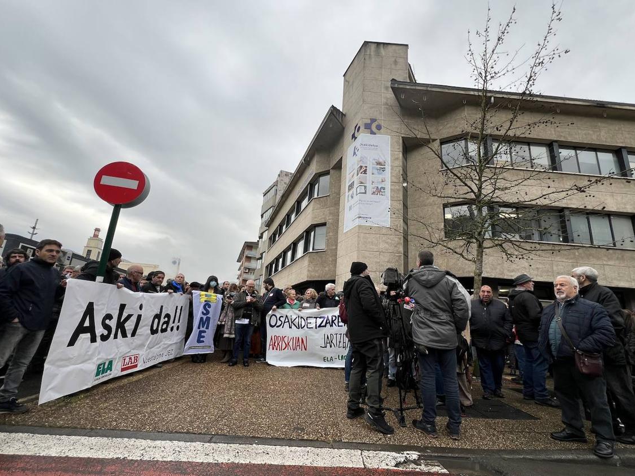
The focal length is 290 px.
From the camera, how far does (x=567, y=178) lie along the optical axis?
12794 millimetres

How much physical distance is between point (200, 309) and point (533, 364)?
661cm

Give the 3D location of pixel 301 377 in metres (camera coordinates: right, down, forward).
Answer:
(-0.30, 2.59, 5.39)

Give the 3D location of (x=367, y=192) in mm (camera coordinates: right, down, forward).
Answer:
(2267, -2030, 12997)

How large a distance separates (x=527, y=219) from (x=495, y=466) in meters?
7.95

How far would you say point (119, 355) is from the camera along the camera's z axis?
4.45m

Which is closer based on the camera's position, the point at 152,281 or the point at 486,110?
the point at 152,281

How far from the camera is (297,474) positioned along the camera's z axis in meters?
2.17

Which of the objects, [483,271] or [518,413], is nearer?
[518,413]

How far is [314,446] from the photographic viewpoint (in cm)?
267

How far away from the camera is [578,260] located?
1208 centimetres

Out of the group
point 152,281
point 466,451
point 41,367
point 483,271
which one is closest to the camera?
point 466,451

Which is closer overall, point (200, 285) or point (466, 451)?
point (466, 451)

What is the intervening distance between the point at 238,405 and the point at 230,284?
14.4ft

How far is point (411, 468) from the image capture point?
2.35 metres

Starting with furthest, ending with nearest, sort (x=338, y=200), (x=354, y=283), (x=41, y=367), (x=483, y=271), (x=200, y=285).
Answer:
(x=338, y=200) → (x=483, y=271) → (x=200, y=285) → (x=41, y=367) → (x=354, y=283)

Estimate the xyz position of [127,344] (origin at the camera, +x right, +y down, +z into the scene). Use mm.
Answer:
(-3011, 1685, 4615)

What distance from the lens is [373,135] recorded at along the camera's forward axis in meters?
13.7

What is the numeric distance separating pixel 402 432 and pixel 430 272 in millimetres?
1790

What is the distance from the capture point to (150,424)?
9.63 feet

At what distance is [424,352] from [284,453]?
1851 mm

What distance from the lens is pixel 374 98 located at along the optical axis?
14.1 metres

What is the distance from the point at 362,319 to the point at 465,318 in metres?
1.18
